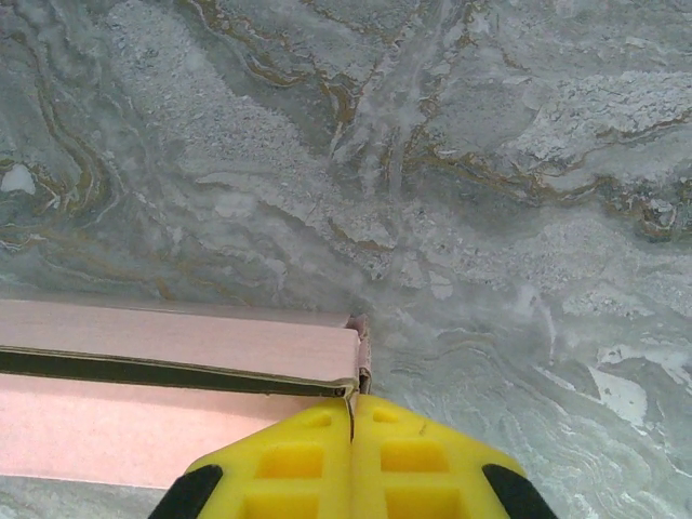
[request] Let me know the depth of the spot at (x=281, y=17). Tell me briefly.
[reply] Somewhere near 9.9 inches.
[request] Measure the straight-line distance from the spot at (x=60, y=301) to the spot at (x=430, y=85). Tell me briefly.
[reply] I get 9.6 inches.
[request] Need depth of the spot at (x=494, y=17) from the camera. Tell me briefly.
[reply] Roughly 9.7 inches from the viewpoint.
[request] Depth of the spot at (x=430, y=85) from the viewer? Tell me briefly.
[reply] Estimated at 9.6 inches.
[request] From the viewpoint of this shot, is the spot at (x=93, y=34) under 20 inches away? Answer yes or no.
[reply] Yes
[request] What's the range from the camera to the spot at (x=60, y=301)? Tell me briefly.
[reply] Maybe 9.3 inches.
[request] Estimate how far from the lens the spot at (x=491, y=407) is. Tell me briefly.
[reply] Around 8.8 inches.
[request] What's the camera depth reading for the spot at (x=367, y=110)? Tell me briefly.
[reply] Estimated at 9.6 inches.
